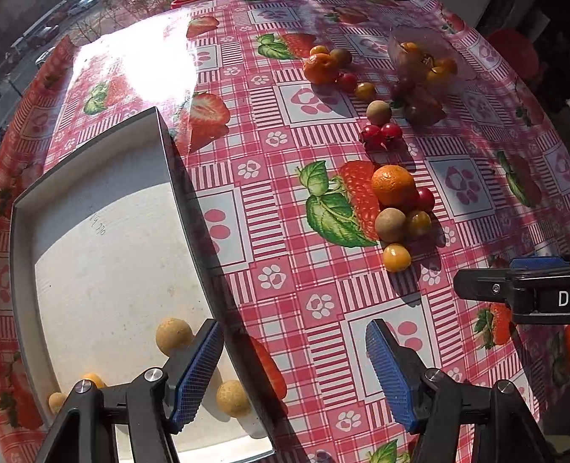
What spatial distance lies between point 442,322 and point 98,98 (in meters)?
0.479

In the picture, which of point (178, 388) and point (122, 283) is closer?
point (178, 388)

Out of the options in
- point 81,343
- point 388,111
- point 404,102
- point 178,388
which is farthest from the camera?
point 404,102

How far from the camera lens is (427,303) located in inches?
7.17

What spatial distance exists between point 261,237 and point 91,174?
194mm

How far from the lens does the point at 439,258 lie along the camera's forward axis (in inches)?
7.63

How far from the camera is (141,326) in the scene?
0.556 ft

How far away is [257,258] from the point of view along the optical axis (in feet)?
0.633

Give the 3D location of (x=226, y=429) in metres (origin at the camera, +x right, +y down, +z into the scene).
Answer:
(-0.046, 0.144, 0.148)

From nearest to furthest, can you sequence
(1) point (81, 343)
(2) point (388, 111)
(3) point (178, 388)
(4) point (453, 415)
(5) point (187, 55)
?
(4) point (453, 415)
(3) point (178, 388)
(1) point (81, 343)
(2) point (388, 111)
(5) point (187, 55)

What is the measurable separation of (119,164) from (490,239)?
0.374 meters

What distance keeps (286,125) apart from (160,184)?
12.7cm

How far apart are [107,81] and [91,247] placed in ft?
0.887

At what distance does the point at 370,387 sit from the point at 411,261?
0.105 metres

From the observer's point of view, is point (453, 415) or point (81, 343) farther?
point (81, 343)

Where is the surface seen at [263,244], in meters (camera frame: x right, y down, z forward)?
(-0.016, 0.010, 0.196)

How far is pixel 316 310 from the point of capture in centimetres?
18.1

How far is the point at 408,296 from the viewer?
18.5 cm

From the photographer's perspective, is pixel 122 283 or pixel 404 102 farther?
pixel 404 102

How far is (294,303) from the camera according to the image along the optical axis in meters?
0.182

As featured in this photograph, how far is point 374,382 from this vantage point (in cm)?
16.2

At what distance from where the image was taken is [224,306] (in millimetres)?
181

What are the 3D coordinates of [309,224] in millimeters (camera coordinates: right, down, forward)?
(19, -5, 202)
